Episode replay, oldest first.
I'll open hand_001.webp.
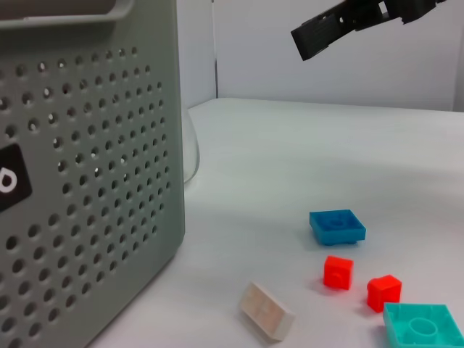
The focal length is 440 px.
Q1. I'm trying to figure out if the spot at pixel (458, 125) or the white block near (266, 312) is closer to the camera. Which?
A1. white block near (266, 312)

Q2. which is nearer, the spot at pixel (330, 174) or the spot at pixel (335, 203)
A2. spot at pixel (335, 203)

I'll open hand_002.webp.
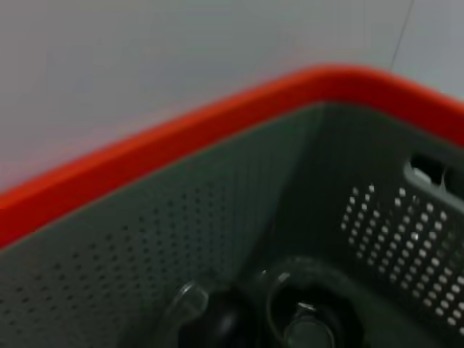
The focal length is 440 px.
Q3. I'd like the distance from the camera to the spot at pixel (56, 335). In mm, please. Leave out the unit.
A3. 259

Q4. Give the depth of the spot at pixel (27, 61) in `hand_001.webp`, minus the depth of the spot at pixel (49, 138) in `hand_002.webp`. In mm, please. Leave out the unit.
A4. -33

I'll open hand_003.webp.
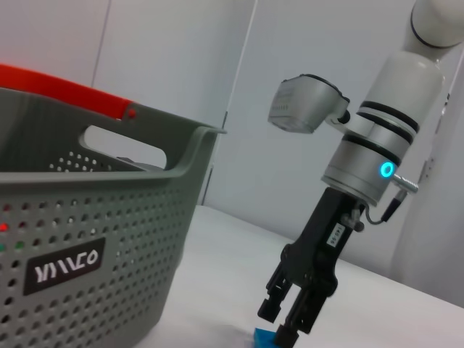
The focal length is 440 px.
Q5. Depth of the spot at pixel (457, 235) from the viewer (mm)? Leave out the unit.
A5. 794

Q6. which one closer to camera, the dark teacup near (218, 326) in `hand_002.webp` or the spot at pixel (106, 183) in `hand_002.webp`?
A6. spot at pixel (106, 183) in `hand_002.webp`

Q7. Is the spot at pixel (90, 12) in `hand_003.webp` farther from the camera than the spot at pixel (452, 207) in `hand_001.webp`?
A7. Yes.

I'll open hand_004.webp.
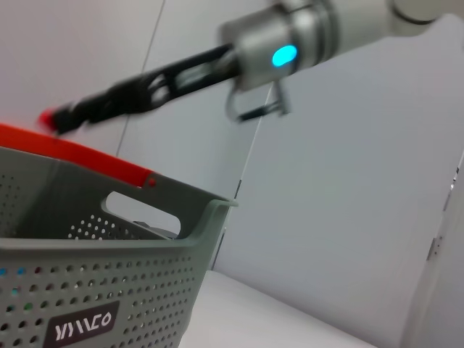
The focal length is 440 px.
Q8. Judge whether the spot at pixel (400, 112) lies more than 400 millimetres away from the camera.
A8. Yes.

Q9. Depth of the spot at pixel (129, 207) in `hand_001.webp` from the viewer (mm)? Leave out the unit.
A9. 236

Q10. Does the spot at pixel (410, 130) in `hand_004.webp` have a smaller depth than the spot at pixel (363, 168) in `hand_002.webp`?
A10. No.

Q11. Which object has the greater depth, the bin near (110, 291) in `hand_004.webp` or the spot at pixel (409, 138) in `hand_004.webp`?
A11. spot at pixel (409, 138) in `hand_004.webp`

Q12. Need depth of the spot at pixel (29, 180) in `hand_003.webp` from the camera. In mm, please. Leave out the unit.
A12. 208

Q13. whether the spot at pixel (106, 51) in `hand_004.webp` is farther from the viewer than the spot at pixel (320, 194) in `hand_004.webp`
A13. No.

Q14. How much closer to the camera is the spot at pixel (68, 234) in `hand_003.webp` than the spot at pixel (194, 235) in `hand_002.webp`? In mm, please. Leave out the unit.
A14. 46

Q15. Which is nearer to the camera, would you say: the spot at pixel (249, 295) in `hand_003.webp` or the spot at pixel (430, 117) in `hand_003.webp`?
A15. spot at pixel (249, 295) in `hand_003.webp`

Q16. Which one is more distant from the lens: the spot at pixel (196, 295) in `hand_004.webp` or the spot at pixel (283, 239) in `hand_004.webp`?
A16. spot at pixel (283, 239) in `hand_004.webp`

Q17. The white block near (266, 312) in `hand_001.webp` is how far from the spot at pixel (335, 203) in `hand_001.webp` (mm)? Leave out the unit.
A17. 171

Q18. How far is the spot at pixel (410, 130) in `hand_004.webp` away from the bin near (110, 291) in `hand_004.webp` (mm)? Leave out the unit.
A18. 723

